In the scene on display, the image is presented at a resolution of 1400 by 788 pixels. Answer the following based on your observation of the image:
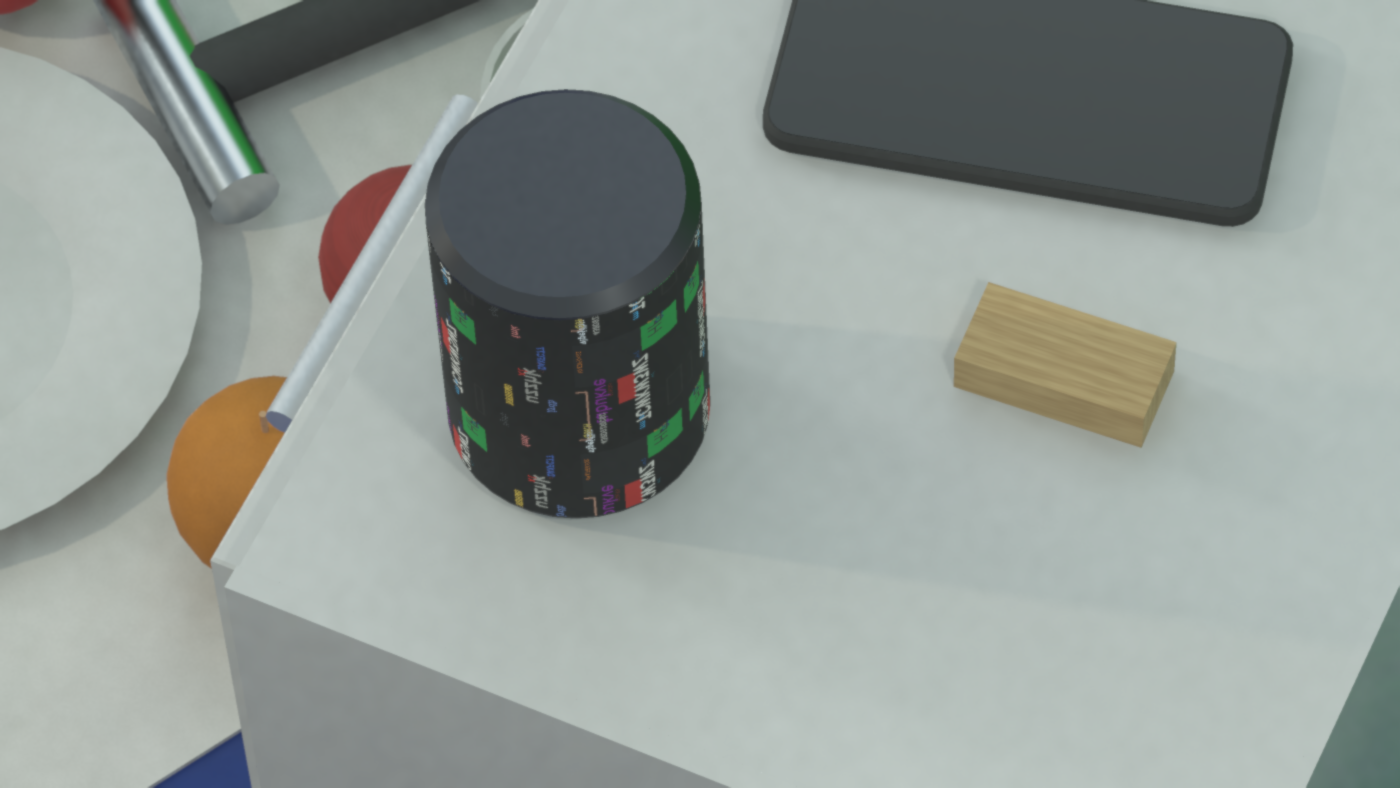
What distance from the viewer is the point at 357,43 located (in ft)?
7.088

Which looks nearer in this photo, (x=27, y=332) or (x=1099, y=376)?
(x=1099, y=376)

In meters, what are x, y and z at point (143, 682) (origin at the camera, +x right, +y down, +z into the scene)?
(-0.189, 0.098, 2.037)

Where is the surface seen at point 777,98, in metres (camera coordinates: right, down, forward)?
(0.022, -0.086, 1.735)

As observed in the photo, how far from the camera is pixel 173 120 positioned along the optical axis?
7.007 ft

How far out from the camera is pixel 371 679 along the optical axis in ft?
5.469

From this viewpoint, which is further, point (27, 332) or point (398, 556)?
point (27, 332)

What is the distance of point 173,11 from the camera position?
2158 millimetres

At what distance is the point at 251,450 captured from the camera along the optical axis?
2007 millimetres

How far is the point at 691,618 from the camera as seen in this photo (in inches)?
65.04

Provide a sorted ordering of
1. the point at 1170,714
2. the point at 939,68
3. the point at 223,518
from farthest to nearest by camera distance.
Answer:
the point at 223,518 → the point at 939,68 → the point at 1170,714

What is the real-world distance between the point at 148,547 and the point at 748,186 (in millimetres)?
409

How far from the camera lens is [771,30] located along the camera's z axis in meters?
1.759

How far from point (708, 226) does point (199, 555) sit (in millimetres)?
366

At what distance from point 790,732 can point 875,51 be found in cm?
22.4

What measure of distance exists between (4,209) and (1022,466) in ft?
1.900

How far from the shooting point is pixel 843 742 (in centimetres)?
163.0
